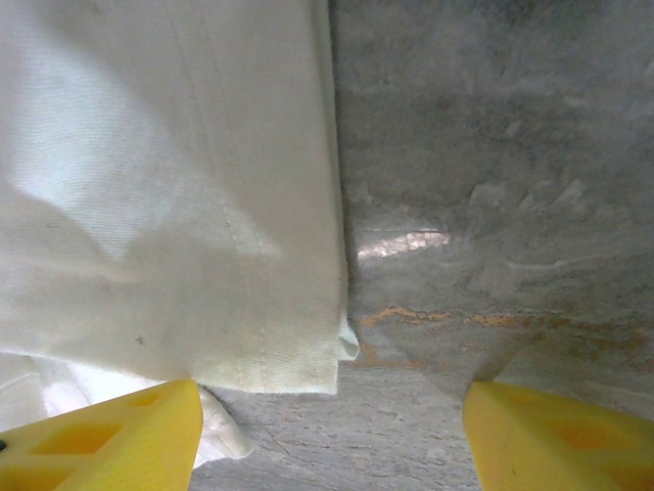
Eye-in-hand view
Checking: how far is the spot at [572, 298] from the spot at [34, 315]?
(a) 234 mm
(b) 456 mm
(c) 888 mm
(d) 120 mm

d

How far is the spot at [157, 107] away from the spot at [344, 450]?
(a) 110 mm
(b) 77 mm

a

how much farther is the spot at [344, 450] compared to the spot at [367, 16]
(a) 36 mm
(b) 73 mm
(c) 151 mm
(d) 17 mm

b

